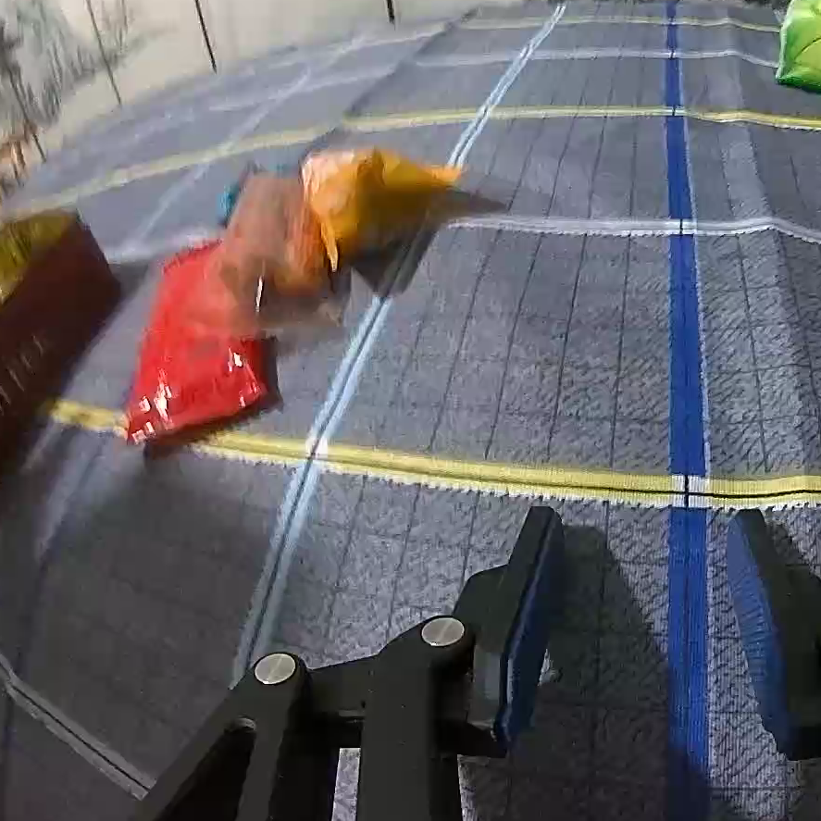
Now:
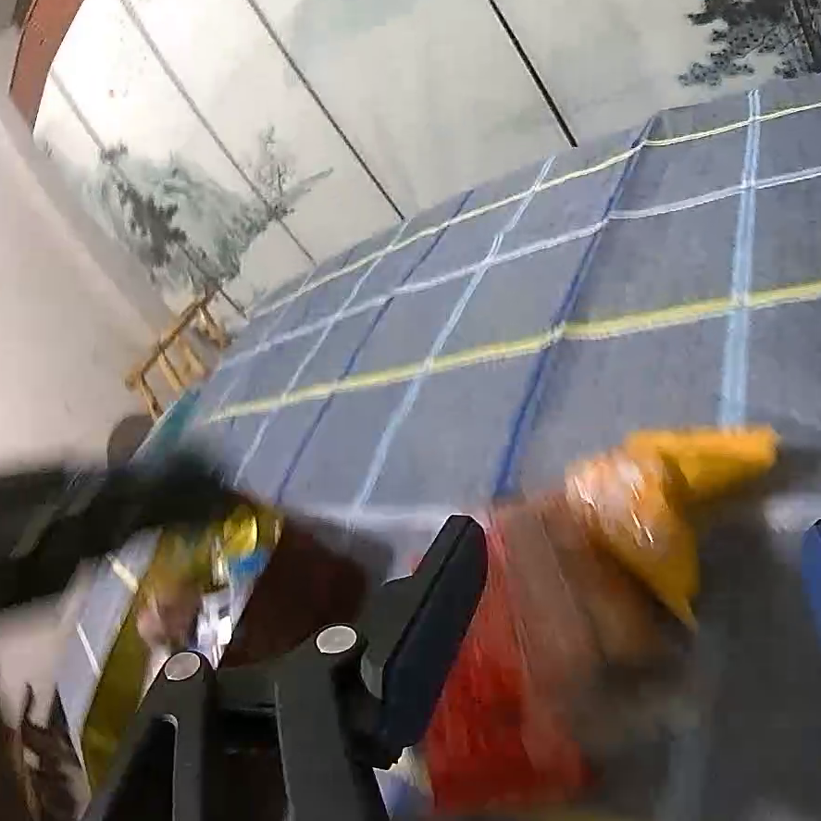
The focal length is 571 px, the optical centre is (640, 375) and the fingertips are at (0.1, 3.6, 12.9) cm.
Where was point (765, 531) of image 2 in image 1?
[444, 232]
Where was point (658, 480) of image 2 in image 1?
[362, 161]
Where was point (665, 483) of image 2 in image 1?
[365, 164]
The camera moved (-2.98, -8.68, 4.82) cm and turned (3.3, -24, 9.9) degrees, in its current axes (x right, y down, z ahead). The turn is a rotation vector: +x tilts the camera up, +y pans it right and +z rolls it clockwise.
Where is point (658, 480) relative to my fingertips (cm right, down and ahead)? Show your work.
In image 1: (362, 161)
Lens distortion: too large to triangulate
Depth: about 16.4 cm
Right of the camera = (x - centre x) * depth / focal length = (658 - 640) * 16.4 / 571 = 0.5 cm
Down from the camera = (y - centre y) * depth / focal length = (480 - 375) * 16.4 / 571 = 3.0 cm
Offset = (right, down, depth) - fingertips = (0.5, 3.0, 16.4) - (0.1, 3.6, 12.9) = (0.4, -0.6, 3.5) cm
Between the fingers? no
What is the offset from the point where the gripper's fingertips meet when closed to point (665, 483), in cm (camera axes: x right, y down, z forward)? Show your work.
In image 1: (365, 164)
Lens distortion: too large to triangulate
Depth: about 16.4 cm
Right of the camera = (x - centre x) * depth / focal length = (665 - 640) * 16.4 / 571 = 0.7 cm
Down from the camera = (y - centre y) * depth / focal length = (483 - 375) * 16.4 / 571 = 3.1 cm
Offset = (right, down, depth) - fingertips = (0.7, 3.1, 16.4) - (0.1, 3.6, 12.9) = (0.6, -0.5, 3.5) cm
Between the fingers? no
